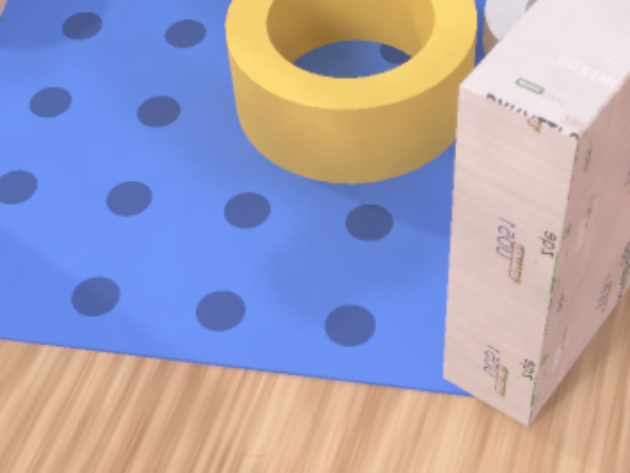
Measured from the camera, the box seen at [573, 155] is 0.346 meters away.
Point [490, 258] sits 0.407 meters from the camera.
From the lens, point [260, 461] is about 0.468 meters away.
